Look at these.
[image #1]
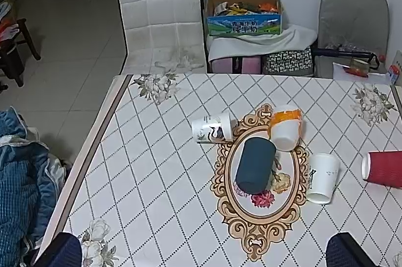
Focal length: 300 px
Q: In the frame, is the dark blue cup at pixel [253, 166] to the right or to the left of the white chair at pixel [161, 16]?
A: right
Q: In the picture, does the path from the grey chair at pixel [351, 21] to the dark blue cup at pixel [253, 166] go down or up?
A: down
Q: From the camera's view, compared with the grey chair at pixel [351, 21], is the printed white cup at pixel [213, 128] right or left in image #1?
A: left
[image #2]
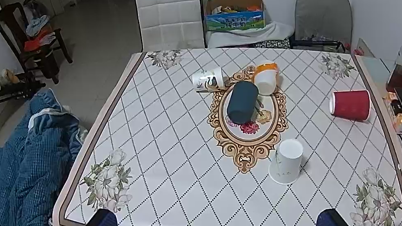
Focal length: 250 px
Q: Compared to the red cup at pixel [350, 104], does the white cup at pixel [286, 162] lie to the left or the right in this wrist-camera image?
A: left
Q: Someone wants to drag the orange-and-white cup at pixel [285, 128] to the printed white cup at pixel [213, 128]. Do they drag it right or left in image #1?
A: left
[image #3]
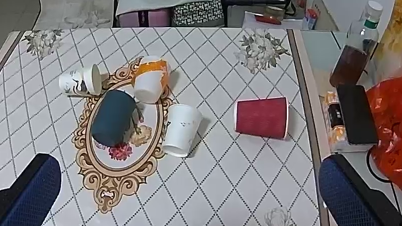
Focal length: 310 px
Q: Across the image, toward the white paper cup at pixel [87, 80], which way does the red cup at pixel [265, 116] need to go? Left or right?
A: left
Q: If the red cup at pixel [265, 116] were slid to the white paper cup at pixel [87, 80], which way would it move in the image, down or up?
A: up
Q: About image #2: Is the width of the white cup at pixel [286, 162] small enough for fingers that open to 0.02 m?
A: No
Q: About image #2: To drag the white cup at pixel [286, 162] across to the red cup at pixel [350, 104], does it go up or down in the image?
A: up
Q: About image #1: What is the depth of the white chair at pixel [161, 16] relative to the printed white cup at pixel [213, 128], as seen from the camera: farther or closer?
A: farther
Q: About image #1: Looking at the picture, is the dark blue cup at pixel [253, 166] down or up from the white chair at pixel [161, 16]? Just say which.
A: down
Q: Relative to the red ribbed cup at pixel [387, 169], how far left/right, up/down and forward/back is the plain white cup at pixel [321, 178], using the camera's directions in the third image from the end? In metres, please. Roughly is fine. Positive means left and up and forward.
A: [+0.16, -0.01, +0.01]
